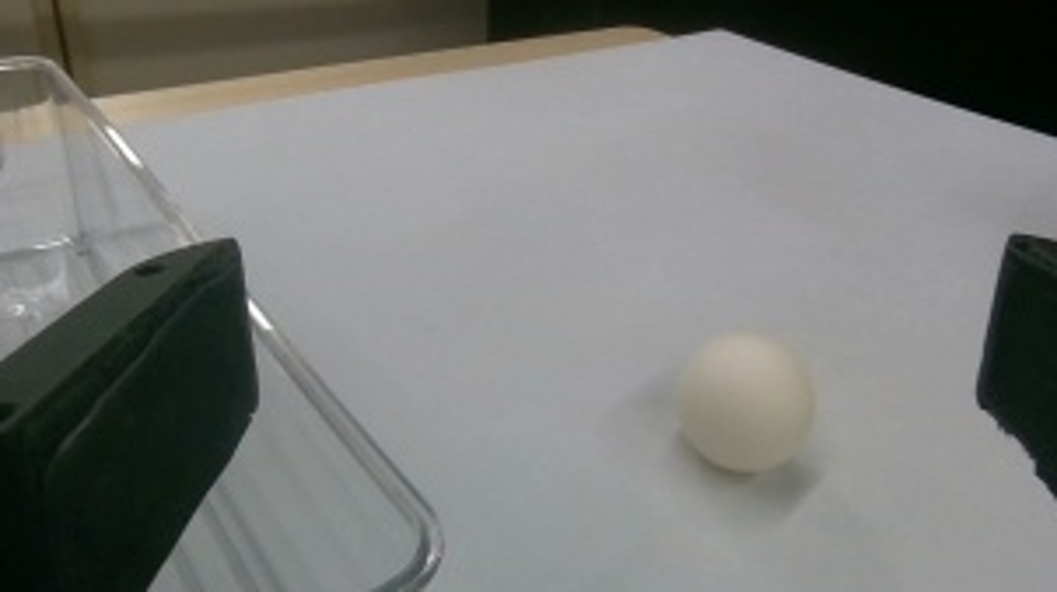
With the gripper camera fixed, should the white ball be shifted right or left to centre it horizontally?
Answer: left
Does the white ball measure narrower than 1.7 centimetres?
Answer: Nope.
